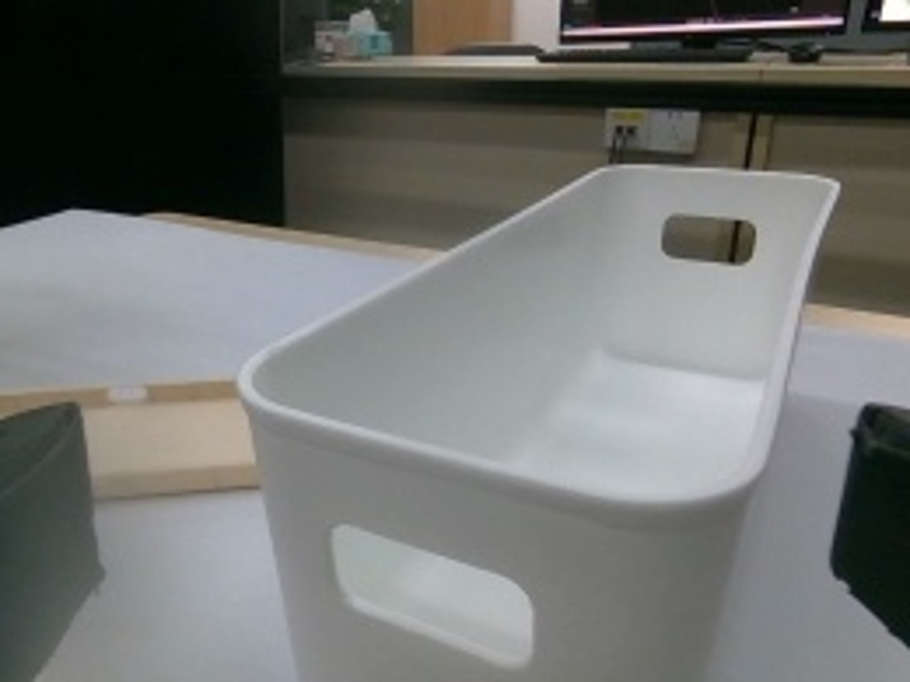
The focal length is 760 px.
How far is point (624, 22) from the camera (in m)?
1.718
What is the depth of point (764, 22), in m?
1.565
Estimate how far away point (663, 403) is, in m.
0.337
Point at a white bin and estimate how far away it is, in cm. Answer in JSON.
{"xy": [512, 421], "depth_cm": 29.7}
